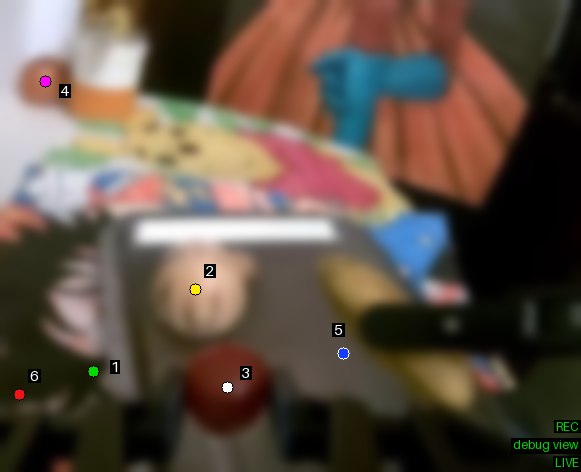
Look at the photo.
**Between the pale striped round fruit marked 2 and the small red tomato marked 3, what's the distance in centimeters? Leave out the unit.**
9.7

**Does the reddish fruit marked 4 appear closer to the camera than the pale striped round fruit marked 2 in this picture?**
no

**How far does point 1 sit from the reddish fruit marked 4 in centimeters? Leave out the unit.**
39.4

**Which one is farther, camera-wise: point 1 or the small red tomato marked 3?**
point 1

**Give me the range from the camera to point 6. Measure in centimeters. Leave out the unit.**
16.6

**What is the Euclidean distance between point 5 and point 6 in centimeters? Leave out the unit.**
17.6

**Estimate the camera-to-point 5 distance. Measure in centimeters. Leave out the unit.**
25.8

